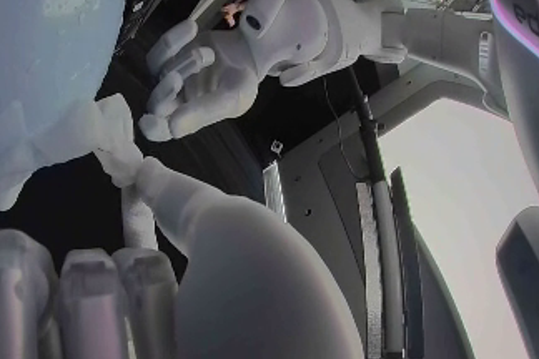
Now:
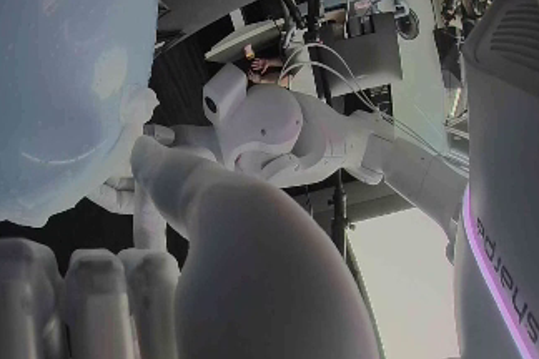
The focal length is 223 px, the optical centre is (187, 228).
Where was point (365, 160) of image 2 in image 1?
[383, 40]
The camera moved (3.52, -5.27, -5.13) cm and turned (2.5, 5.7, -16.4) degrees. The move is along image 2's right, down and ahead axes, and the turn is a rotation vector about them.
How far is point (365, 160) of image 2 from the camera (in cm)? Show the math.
Same point in image 1: (383, 40)
Lens distortion: too large to triangulate
Estimated depth ≈ 34.5 cm
